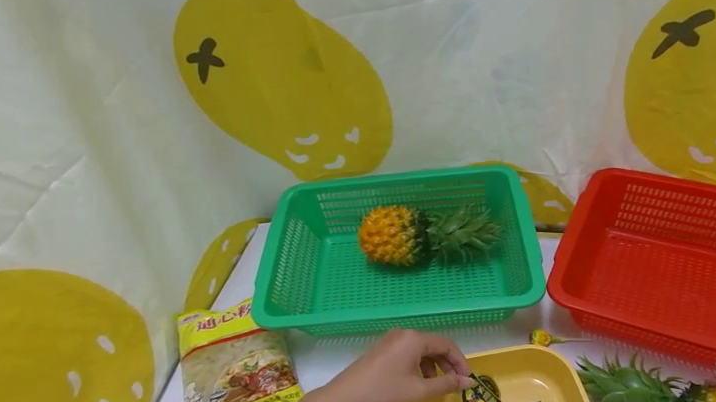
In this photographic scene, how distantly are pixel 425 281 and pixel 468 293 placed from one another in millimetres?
67

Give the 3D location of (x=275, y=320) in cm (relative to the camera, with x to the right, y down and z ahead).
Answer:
(-9.8, 15.8, 56.9)

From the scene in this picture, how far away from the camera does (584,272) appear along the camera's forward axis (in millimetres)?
576

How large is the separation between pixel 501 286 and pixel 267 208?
17.22 inches

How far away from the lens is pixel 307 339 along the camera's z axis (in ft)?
2.073

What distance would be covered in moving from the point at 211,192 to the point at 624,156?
1.937ft

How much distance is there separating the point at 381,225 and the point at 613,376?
35.3 centimetres

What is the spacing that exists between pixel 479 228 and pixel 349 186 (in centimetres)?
21.4

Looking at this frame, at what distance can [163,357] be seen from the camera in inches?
25.52

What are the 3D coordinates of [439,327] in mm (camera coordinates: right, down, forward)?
(103, 180, 583)

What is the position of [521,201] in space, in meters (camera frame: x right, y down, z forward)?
(0.217, -0.001, 0.602)

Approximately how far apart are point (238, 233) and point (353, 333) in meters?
0.303

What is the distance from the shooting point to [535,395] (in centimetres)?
49.0

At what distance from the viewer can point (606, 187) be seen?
0.602m

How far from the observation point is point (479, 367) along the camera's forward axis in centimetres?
51.8

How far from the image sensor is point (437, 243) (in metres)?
0.626

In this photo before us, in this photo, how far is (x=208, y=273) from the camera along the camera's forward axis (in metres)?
0.750

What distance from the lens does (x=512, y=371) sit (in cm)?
50.8
